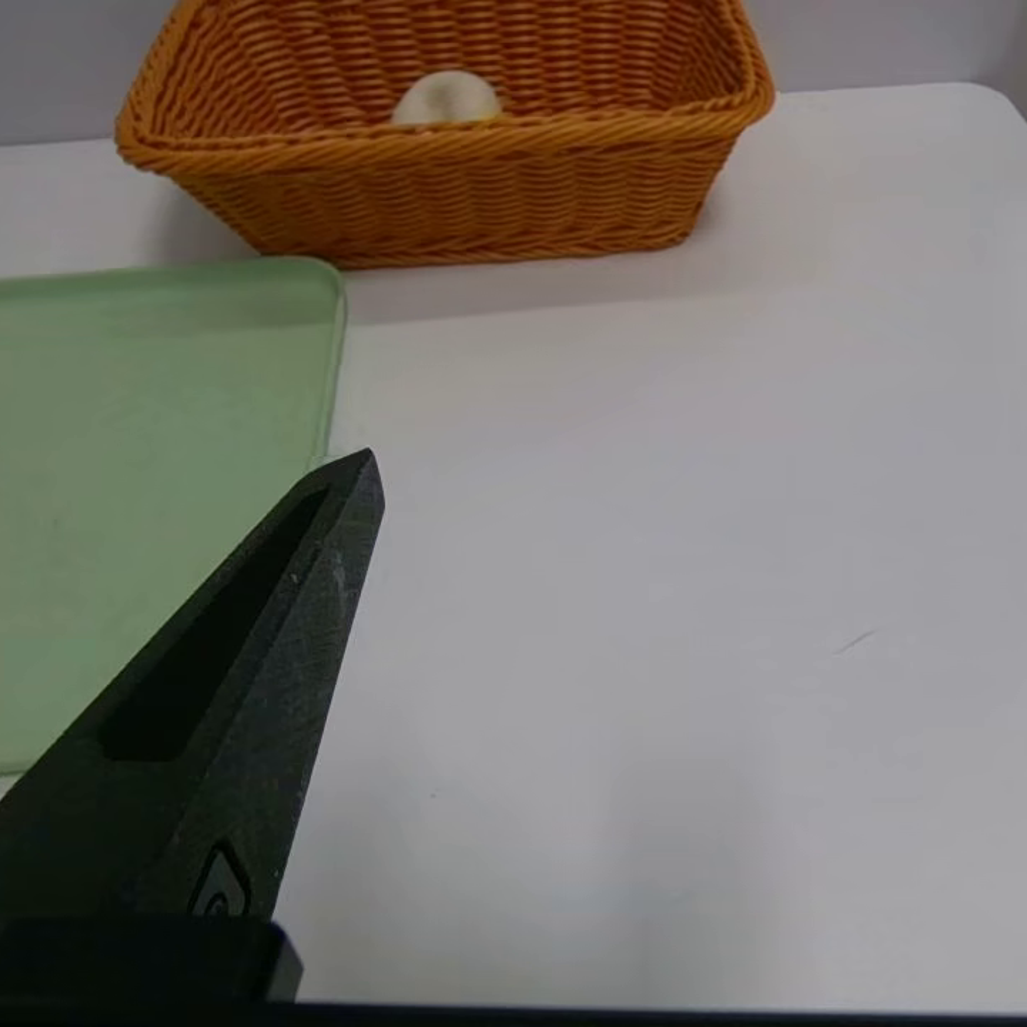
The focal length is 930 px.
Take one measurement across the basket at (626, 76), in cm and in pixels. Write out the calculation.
True span ≈ 26.9 cm
Edge pixels: (117, 134), (738, 134)
Span in pixels = 738 - 117 = 621 px
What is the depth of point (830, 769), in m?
0.301
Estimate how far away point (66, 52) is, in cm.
53.0
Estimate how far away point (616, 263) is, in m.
0.479
